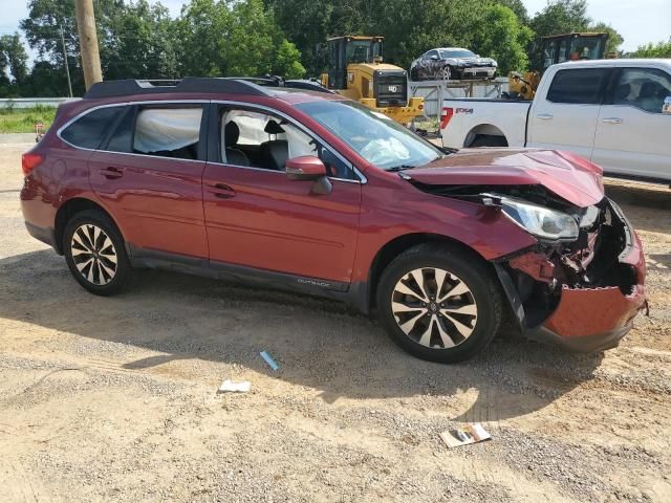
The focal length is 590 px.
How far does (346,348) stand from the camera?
411cm

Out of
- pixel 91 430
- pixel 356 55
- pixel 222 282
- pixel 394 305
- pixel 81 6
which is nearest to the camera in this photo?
pixel 91 430

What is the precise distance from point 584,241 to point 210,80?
3018 mm

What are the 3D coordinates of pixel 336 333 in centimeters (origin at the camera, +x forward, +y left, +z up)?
(434, 0, -61)

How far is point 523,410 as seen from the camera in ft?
10.9

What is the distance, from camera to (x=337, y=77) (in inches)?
863

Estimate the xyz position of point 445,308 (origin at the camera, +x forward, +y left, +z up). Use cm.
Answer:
(366, -69, -36)

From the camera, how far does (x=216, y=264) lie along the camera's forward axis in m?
4.53

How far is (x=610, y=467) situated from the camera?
281 cm

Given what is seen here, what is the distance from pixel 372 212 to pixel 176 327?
1.87 m

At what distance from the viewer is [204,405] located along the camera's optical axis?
3447mm

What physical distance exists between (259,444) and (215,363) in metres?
1.01

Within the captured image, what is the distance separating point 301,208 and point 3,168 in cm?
1207

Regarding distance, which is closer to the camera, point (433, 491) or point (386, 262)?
point (433, 491)

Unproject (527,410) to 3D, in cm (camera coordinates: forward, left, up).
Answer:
(332, -109, -90)

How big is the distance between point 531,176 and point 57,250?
13.6ft

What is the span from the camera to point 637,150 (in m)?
7.83

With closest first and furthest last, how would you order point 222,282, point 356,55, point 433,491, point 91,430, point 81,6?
1. point 433,491
2. point 91,430
3. point 222,282
4. point 81,6
5. point 356,55

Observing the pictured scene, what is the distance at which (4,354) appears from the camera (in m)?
4.17

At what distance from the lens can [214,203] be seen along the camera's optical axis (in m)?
4.36

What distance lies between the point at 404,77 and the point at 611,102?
1223 centimetres

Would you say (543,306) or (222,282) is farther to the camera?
(222,282)
